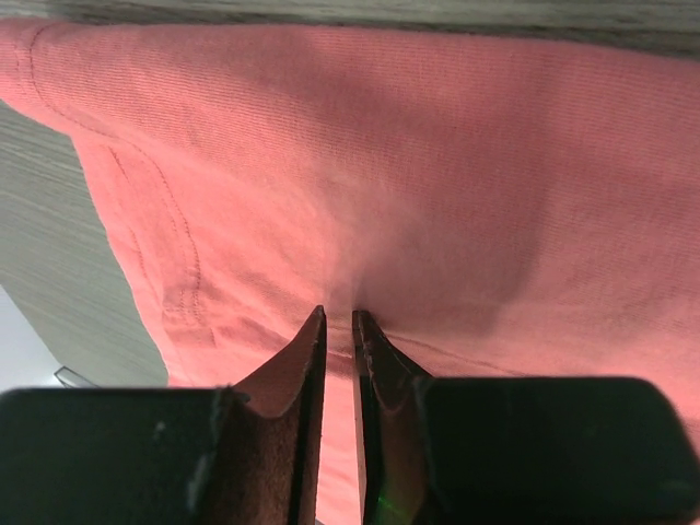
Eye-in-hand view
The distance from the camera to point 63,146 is 186 millimetres.
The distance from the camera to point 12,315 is 398 millimetres.
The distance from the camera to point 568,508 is 29 millimetres.
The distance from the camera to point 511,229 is 101 millimetres.
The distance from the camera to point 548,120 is 84 millimetres.
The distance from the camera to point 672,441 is 32 millimetres.
